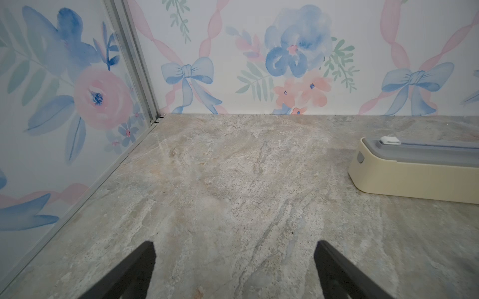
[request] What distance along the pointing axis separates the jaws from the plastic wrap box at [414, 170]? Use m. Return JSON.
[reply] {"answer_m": 0.111}
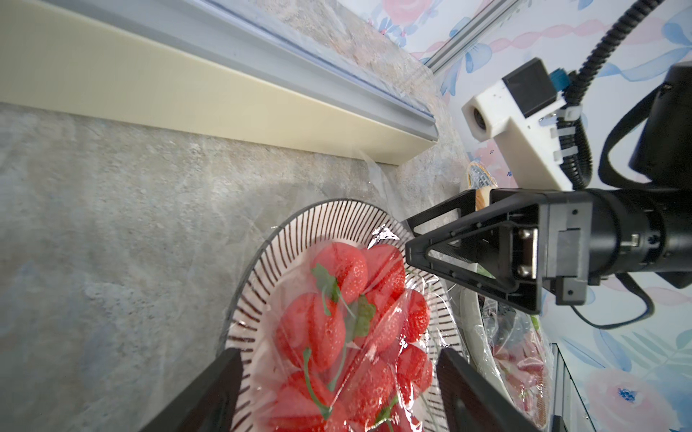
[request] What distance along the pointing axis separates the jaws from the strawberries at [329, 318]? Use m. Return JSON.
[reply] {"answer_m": 0.034}
